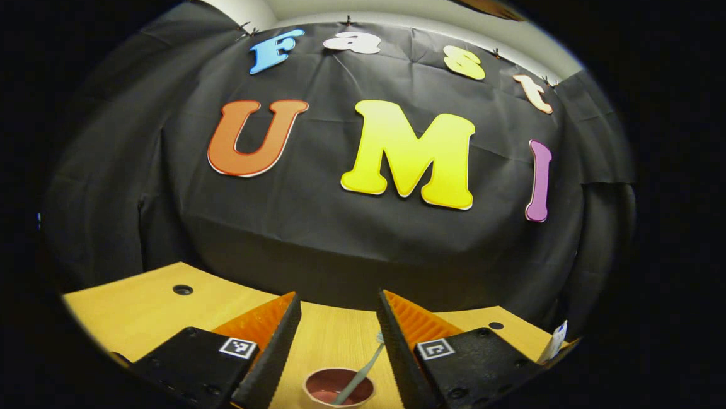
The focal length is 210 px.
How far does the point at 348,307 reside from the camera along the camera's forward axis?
40.5 cm

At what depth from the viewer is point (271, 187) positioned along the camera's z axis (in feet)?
1.40

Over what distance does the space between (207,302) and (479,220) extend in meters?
0.66

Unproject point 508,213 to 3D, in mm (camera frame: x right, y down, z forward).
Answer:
(413, 25, 456)

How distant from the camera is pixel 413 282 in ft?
1.37

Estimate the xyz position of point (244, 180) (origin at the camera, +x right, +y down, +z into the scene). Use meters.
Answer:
(-0.287, -0.068, 0.421)

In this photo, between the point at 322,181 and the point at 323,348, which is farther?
the point at 322,181

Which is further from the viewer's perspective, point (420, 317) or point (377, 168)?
point (377, 168)

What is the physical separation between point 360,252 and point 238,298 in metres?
0.30

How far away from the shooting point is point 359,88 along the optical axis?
0.50 metres

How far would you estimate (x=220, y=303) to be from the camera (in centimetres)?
27.1

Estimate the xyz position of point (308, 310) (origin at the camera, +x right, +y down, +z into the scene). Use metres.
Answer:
(-0.112, 0.258, 0.359)

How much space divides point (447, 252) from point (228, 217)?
0.53 metres

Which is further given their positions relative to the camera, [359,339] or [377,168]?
[377,168]

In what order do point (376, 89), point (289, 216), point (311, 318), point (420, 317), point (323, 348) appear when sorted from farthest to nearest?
point (376, 89)
point (289, 216)
point (311, 318)
point (323, 348)
point (420, 317)

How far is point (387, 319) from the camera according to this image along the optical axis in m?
0.10

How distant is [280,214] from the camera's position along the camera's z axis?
0.42 m

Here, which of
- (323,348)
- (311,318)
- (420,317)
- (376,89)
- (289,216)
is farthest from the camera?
(376,89)

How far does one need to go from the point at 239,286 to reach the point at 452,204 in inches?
22.14

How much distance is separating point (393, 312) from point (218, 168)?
53.7cm

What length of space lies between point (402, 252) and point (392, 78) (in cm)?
57.9

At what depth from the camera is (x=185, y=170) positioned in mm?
392

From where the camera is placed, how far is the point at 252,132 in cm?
45.9
